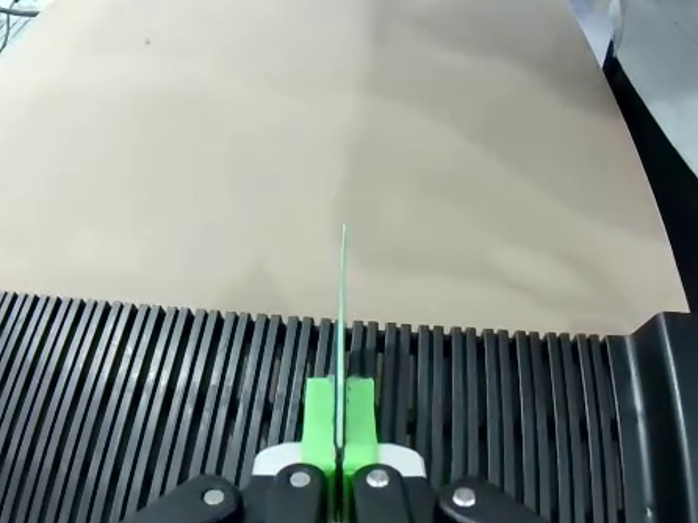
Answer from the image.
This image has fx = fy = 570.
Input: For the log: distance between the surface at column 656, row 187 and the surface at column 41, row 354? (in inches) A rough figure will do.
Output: 18 in
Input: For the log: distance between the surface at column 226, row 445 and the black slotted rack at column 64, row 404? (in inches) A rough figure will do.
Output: 3 in
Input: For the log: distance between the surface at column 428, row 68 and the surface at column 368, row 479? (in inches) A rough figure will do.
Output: 15 in
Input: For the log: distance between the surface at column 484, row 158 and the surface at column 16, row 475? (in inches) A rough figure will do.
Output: 13 in
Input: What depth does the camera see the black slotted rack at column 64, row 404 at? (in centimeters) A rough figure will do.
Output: 24 cm
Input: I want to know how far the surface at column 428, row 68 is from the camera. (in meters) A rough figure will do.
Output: 0.43 m
